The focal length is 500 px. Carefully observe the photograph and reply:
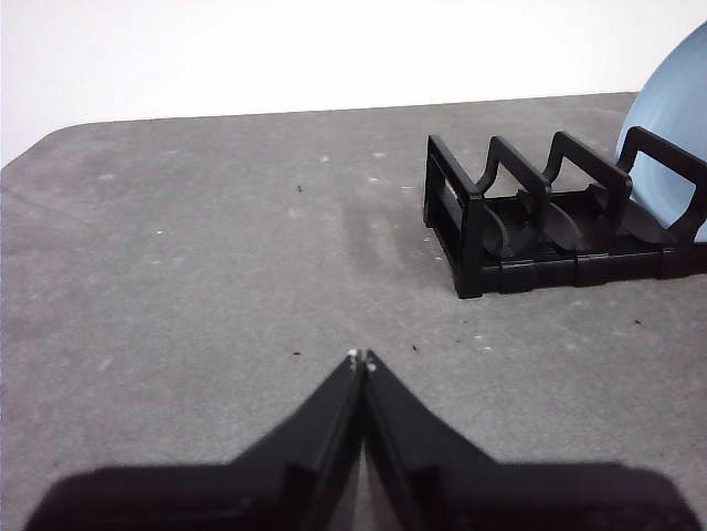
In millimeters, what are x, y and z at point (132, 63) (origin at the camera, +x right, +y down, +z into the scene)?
(-314, -277, 689)

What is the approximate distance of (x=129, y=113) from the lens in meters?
0.722

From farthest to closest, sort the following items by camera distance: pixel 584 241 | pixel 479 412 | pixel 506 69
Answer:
pixel 506 69 > pixel 584 241 > pixel 479 412

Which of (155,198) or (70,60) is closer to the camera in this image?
(155,198)

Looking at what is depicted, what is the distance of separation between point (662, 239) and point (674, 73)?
17.1 centimetres

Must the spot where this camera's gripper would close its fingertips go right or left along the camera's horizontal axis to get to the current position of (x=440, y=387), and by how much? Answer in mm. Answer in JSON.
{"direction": "right", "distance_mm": 44}

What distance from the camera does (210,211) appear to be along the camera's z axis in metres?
0.470

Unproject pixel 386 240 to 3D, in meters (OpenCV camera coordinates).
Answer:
(0.020, -0.022, 0.420)

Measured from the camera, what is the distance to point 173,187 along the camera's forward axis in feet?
1.703

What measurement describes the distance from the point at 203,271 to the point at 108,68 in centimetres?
46.8

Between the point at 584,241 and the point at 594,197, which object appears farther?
the point at 594,197

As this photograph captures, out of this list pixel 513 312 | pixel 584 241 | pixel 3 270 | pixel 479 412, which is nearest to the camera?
pixel 479 412

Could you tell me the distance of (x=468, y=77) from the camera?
75.1 centimetres

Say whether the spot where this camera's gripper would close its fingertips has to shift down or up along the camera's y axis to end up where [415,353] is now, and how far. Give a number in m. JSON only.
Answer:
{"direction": "down", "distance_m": 0.026}

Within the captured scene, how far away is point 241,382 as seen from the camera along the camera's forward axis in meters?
0.287

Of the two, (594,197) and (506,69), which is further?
(506,69)

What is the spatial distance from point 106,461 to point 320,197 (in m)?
0.307

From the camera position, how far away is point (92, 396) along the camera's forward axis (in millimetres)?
280

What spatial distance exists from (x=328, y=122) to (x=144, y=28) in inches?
10.65

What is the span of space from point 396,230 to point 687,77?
278mm

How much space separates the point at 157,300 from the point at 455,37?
57.6 cm

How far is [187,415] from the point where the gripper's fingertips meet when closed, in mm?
172

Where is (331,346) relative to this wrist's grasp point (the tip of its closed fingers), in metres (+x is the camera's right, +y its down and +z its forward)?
(-0.018, 0.023, 0.178)

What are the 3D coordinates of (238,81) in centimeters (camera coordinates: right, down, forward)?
(-17.6, -26.3, 71.7)

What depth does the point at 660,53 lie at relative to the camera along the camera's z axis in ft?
2.491

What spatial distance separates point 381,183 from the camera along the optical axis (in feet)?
1.698

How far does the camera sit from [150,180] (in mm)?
535
